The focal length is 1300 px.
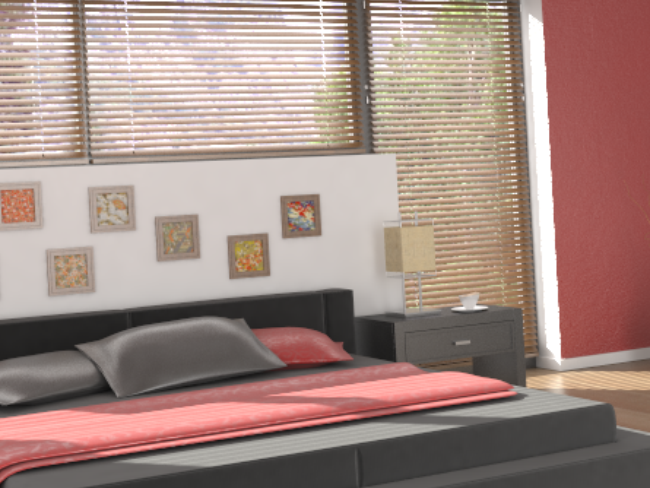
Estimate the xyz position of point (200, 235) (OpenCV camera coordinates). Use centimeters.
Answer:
(-56, -4, 594)

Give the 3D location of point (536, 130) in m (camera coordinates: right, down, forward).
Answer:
(1.15, -0.62, 6.99)

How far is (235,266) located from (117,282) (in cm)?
56

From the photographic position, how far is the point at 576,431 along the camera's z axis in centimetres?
405

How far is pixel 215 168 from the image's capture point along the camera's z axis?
597cm

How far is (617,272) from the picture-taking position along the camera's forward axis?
7.10 meters

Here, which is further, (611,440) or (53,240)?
(53,240)

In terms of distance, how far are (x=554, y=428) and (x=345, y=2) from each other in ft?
10.4

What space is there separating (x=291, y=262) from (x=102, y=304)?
92 centimetres

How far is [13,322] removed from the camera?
17.7ft

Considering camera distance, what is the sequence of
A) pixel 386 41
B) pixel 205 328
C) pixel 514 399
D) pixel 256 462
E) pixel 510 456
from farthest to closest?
pixel 386 41, pixel 205 328, pixel 514 399, pixel 510 456, pixel 256 462

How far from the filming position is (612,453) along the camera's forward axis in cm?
394

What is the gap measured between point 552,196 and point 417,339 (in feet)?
4.71

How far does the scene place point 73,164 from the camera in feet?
19.5

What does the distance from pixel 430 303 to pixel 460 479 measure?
309cm

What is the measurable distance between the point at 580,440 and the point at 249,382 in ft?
4.93

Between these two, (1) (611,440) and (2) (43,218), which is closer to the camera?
(1) (611,440)

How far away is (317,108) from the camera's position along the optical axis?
6511 millimetres

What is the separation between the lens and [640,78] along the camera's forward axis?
23.5ft

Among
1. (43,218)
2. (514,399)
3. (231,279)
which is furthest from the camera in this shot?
(231,279)

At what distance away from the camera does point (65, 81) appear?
19.7 ft

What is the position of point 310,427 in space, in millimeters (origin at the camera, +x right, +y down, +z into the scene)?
(-43, 564, 4031)
